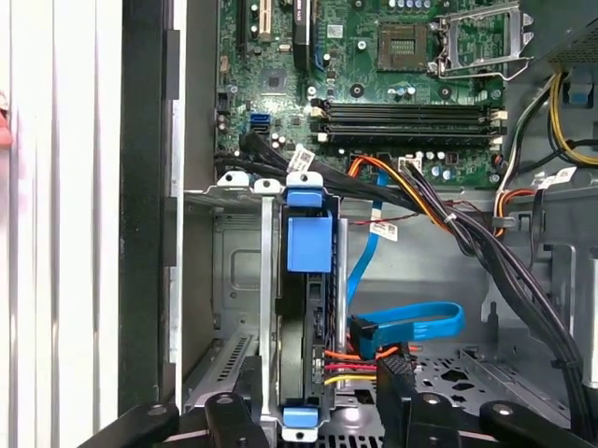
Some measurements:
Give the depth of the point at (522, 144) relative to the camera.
Maybe 0.324 m.
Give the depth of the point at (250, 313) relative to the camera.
Maybe 0.335 m.
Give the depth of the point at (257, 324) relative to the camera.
Maybe 0.334 m.
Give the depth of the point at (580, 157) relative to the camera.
Maybe 0.278 m.
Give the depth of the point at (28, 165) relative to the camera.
Maybe 0.345 m.
